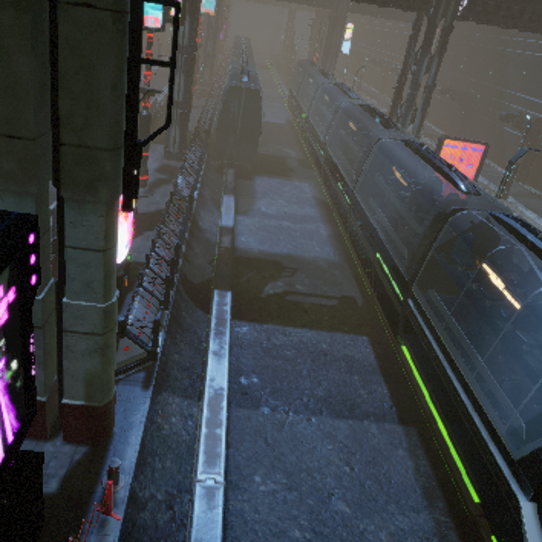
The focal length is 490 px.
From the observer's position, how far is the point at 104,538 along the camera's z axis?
9004mm

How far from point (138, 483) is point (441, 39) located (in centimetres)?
2645

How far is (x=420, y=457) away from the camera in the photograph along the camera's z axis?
1364cm

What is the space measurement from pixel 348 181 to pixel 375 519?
15656 millimetres

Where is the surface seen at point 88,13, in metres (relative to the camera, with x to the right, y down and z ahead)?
(-2.58, -3.63, 6.58)

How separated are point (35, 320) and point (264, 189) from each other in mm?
22872

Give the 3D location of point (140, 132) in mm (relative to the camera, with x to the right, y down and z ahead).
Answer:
(-6139, -6511, 22275)

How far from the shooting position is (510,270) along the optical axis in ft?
44.8

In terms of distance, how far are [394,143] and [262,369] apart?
11528mm

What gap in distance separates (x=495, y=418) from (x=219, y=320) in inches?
344

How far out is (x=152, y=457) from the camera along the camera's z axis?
11297 mm

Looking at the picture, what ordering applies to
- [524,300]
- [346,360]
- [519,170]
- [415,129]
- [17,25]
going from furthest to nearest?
[519,170]
[415,129]
[346,360]
[524,300]
[17,25]

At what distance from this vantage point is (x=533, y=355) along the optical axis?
35.0 ft

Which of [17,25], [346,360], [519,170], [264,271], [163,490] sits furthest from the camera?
[519,170]

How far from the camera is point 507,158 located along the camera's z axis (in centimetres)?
4192

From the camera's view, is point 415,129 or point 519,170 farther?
point 519,170

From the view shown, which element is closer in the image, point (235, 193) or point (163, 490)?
point (163, 490)

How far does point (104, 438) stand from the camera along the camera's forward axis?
34.8ft

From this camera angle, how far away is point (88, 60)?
688 cm

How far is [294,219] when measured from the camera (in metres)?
27.0

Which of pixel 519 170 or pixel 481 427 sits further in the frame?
pixel 519 170

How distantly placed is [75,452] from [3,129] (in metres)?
6.79

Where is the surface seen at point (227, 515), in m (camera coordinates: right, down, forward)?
(-0.99, 5.35, 11.07)
